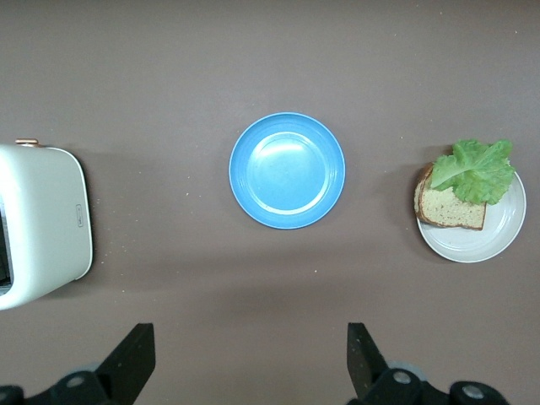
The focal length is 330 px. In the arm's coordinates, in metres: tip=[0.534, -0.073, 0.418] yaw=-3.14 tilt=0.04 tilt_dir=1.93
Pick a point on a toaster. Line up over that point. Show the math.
Toaster: at (38, 221)
Where the gripper would land: (264, 212)
Error right in the picture: about -0.304 m
Error up in the picture: about 0.014 m, ignoring height (the point only appears below the landing spot because of the viewpoint)
Picture right, in the arm's axes = (cos(yaw), sin(yaw)) = (cos(-3.14), sin(-3.14)) = (-1.000, -0.002)
Picture up, in the arm's axes = (-sin(yaw), cos(yaw)) = (0.002, -1.000)
Move = error right * picture right + error up * picture up = -0.304 * (-1.000, -0.002) + 0.014 * (0.002, -1.000) = (0.304, -0.013) m
New position = tip + move = (0.534, -0.073) + (0.304, -0.013) = (0.838, -0.086) m
Length of the move = sqrt(0.304^2 + (-0.013)^2) = 0.304 m
Lined up before the move (within 0.02 m)? 0.304 >= 0.02, so no
